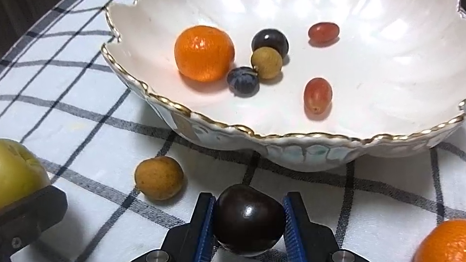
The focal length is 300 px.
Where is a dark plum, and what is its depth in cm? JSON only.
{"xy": [248, 219], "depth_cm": 10.6}
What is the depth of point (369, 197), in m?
0.161
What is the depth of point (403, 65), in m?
0.221
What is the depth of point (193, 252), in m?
0.080
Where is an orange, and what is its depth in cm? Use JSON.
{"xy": [456, 258], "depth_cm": 10.1}
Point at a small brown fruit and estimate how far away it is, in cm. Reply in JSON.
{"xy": [159, 178], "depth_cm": 15.5}
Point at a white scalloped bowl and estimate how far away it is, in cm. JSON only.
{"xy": [416, 28], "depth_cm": 22.8}
